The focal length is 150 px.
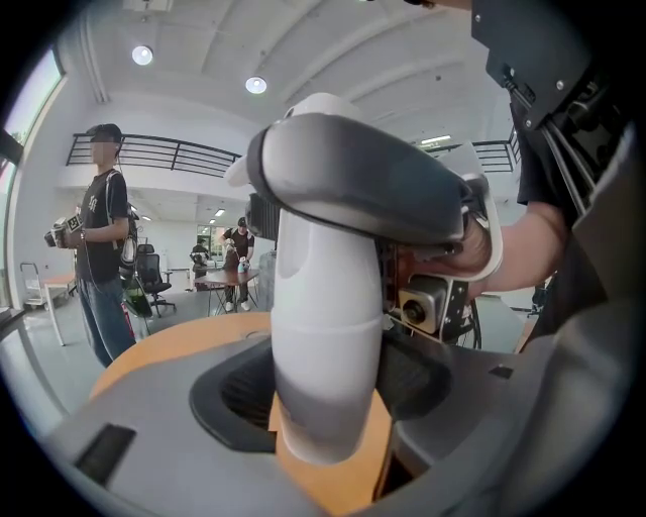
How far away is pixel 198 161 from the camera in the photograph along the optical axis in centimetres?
379.7

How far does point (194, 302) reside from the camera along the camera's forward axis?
3.219 m

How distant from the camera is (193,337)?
2.095ft

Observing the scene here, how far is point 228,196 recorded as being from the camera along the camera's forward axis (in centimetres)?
462.9

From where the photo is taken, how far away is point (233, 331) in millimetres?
817

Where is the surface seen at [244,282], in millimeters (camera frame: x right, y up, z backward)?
(-1157, -407, -2102)

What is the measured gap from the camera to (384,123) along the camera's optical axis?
233.15 inches

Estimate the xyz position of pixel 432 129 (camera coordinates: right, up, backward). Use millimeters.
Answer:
(5552, 6348, -5392)

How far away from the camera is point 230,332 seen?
2.620 ft

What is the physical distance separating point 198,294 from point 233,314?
14.026 feet

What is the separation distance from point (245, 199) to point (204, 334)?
5.478 meters

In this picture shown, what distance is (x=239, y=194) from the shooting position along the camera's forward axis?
4.899m

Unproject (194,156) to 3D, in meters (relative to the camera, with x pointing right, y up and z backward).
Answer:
(-4.314, 3.329, -3.665)

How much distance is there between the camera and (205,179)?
13.164 ft
